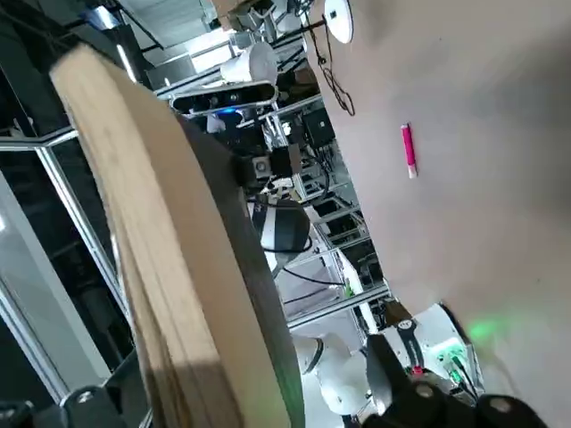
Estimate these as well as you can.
How far away does point (374, 377) sit from the point where this was shot in mm?

123

Is point (160, 299) nearer to the camera than point (401, 239), or the other way round?

point (160, 299)

I'm trying to figure out if point (387, 379) or point (519, 159) is closer to the camera. Which?

point (387, 379)

Could you tell me how far apart point (401, 239) and point (387, 379) really are in mm?

1048

Tell me how far into the scene point (480, 120) sits, measured from the camera. (Unit: mm)

501

